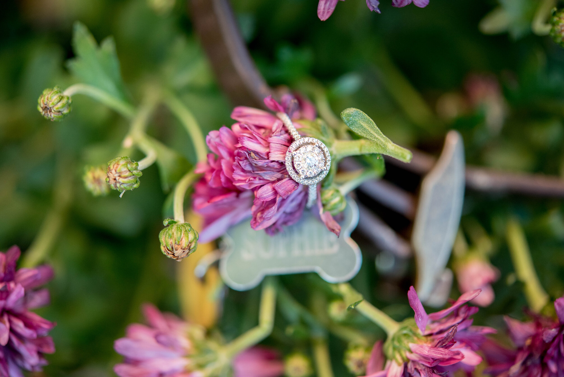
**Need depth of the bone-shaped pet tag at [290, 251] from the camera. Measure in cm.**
approx. 14.2 centimeters

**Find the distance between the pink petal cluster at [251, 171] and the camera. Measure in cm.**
approx. 12.1 centimeters

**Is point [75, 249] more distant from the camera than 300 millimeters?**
no

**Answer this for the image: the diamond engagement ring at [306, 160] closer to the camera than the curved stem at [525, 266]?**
yes

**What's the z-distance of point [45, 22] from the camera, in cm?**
approx. 26.2 centimeters

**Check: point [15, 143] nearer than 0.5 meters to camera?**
yes

